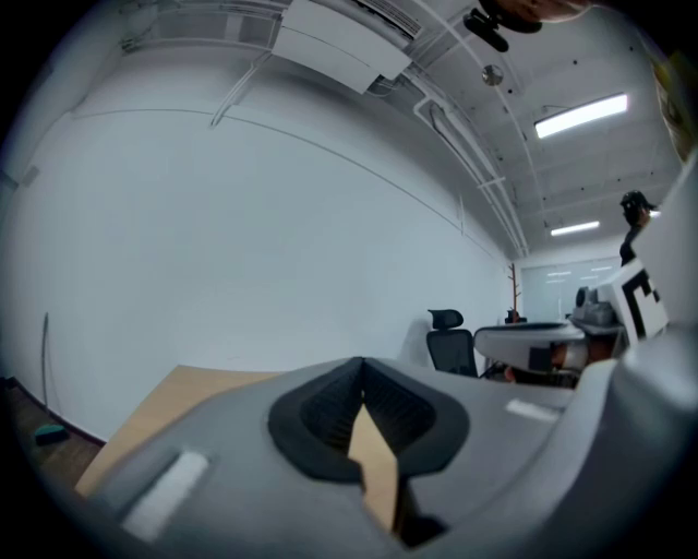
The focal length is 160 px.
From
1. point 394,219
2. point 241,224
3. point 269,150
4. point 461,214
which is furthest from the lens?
point 461,214

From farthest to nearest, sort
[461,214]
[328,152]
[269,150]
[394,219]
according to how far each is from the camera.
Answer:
1. [461,214]
2. [394,219]
3. [328,152]
4. [269,150]

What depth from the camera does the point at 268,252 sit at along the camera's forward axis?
30.45 inches

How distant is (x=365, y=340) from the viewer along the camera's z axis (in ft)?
3.374

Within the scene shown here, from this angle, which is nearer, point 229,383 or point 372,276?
point 229,383

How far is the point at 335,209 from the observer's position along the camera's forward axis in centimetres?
100.3

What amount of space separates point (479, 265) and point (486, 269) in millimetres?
446

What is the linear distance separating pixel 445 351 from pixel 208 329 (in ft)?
4.853

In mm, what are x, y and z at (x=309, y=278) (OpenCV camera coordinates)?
(-248, 9, 876)

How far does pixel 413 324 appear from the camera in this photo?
1291 mm

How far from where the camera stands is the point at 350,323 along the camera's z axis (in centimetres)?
98.1

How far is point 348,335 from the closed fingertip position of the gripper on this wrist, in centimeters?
90.8

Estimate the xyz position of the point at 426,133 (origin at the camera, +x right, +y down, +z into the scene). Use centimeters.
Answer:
(110.7, -221.2, 193.9)

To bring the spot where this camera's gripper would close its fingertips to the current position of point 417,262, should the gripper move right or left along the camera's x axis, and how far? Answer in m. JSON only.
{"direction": "right", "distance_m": 0.535}

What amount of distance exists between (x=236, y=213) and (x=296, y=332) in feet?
2.245

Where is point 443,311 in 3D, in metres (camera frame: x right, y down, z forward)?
(0.726, 0.284, 1.248)

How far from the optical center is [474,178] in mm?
1722

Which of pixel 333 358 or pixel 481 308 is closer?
pixel 333 358

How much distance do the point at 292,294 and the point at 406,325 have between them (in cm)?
89.0

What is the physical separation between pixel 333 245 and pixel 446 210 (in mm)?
1685

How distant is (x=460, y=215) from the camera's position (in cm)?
206.6

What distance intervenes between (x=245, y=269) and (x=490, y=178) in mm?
2940

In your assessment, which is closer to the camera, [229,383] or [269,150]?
[229,383]

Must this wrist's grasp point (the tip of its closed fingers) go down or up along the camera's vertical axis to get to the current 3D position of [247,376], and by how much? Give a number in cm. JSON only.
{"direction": "down", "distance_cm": 39.5}

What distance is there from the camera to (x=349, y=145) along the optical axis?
1.120 m

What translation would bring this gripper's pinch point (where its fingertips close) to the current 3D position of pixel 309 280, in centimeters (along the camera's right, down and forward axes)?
(-25.6, -3.8, 76.5)

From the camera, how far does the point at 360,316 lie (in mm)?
1026
